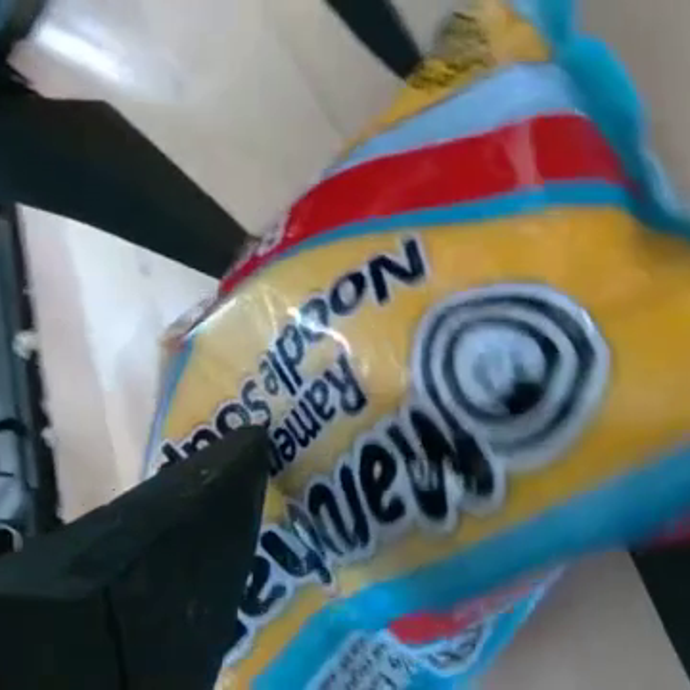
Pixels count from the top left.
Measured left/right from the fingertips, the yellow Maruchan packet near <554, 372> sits 1.0 centimeters to the right.
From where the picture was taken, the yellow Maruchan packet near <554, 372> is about 7.9 centimeters away.
